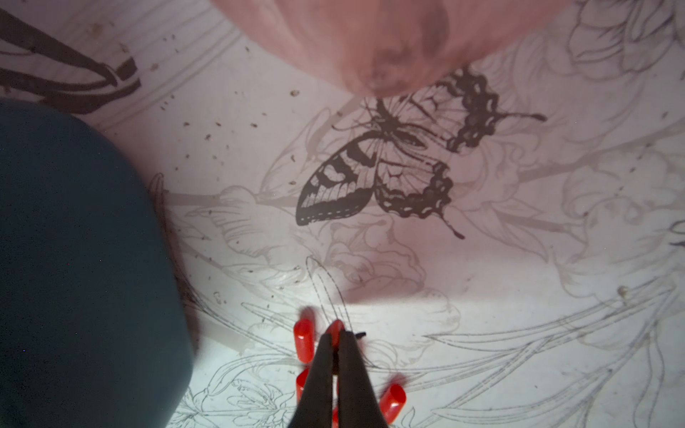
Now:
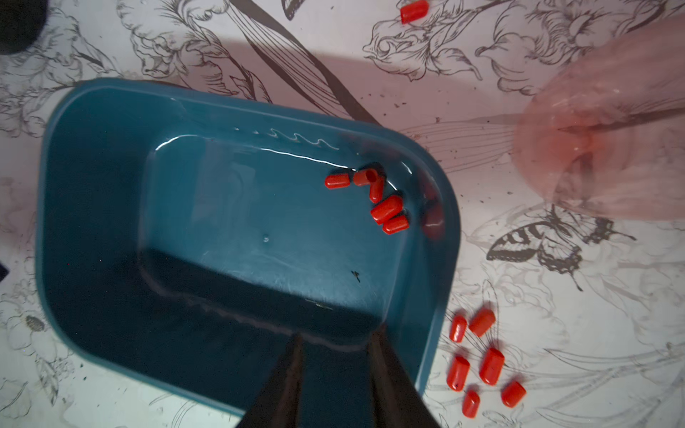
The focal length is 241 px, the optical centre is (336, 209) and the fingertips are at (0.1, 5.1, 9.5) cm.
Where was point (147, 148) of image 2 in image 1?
out of view
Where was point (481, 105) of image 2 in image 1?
out of view
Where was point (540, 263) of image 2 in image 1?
[384, 210]
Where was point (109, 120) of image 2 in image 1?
out of view
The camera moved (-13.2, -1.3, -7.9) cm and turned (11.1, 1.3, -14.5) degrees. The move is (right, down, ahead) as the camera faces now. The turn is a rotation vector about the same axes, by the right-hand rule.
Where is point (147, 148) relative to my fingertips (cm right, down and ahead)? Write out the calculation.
Match in image 1: out of view, so can't triangulate
Depth by eye ≈ 19.4 cm
Right of the camera ≈ -15.3 cm
Down from the camera ≈ -4.6 cm
From the fingertips = (right, down, depth) - fingertips = (-15.3, -4.6, 19.4) - (0.1, 5.1, 9.5) = (-15.4, -9.7, 9.9) cm
Between the fingers? no
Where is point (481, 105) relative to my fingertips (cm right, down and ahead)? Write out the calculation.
Match in image 1: out of view, so can't triangulate
Depth by eye ≈ 16.9 cm
Right of the camera ≈ 10.2 cm
Down from the camera ≈ -6.8 cm
From the fingertips = (right, down, depth) - fingertips = (10.2, -6.8, 16.9) - (0.1, 5.1, 9.5) = (10.1, -11.9, 7.4) cm
Between the fingers? no
